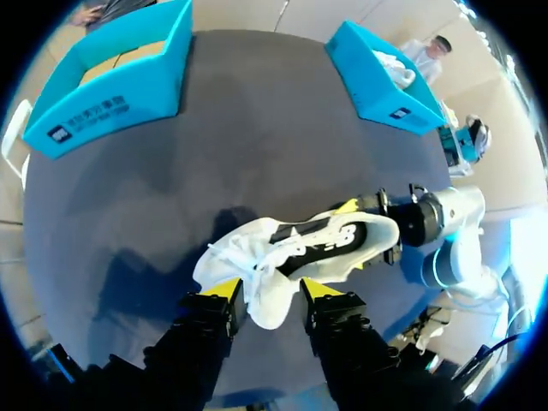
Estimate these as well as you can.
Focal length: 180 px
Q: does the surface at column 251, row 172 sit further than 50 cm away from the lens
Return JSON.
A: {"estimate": false}
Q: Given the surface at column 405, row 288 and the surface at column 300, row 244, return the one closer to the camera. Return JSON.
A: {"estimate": "surface at column 300, row 244"}
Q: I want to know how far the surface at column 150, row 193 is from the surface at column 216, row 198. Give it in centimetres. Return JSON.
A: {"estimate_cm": 11.2}
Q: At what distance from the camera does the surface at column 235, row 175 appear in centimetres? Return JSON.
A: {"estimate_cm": 28.2}
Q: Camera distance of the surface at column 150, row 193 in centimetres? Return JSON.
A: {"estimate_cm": 24.1}
